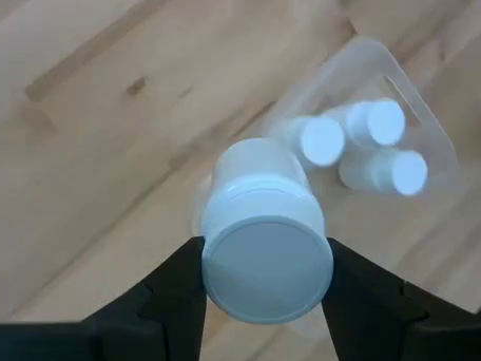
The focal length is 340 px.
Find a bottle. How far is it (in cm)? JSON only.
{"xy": [379, 170], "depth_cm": 28.0}
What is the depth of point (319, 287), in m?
0.097
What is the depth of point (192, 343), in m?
0.084
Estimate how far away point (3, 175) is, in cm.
25.8
